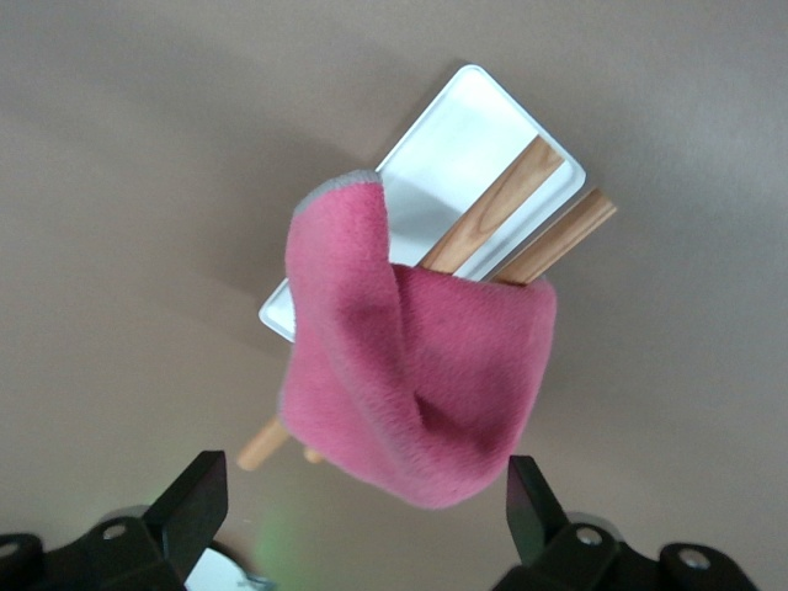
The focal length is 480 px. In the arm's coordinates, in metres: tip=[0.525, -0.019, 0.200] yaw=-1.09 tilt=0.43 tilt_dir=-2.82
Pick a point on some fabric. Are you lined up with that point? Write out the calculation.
Fabric: at (416, 368)
Where the gripper would land: (374, 434)
Offset right in the picture ≈ 0.015 m
Offset up in the picture ≈ 0.012 m
Picture right, in the arm's axes = (cos(yaw), sin(yaw)) = (cos(-1.09), sin(-1.09)) = (0.462, -0.887)
Picture up, in the arm's axes = (-sin(yaw), cos(yaw)) = (0.887, 0.462)
Move = offset right × picture right + offset up × picture up = 0.015 × (0.462, -0.887) + 0.012 × (0.887, 0.462) = (0.018, -0.008) m
Target = tip + move = (0.525, -0.019) + (0.018, -0.008) = (0.543, -0.027) m
Length of the move = √(0.018² + (-0.008)²) = 0.01970 m
Lined up (within 0.02 m)? 0.01970 < 0.02, so yes
